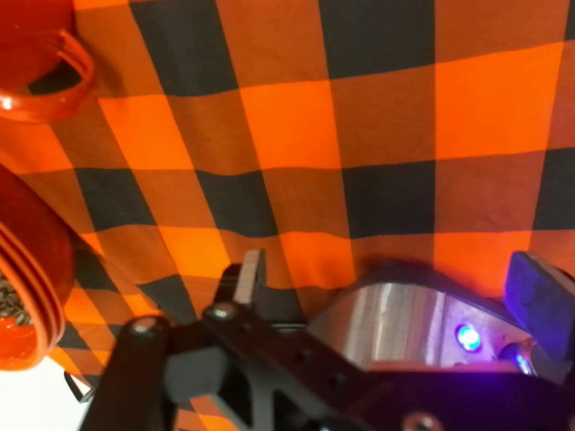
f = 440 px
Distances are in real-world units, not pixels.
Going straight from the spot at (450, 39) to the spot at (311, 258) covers 13.6 centimeters.
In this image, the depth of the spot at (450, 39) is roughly 15.6 centimeters.
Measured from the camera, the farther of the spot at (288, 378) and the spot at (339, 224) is the spot at (339, 224).
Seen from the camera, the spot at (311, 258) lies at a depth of 24.9 centimeters.
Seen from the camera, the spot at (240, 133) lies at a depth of 21.2 centimeters.
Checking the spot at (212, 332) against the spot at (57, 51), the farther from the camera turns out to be the spot at (57, 51).
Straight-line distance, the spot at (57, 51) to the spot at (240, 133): 8.8 centimeters.
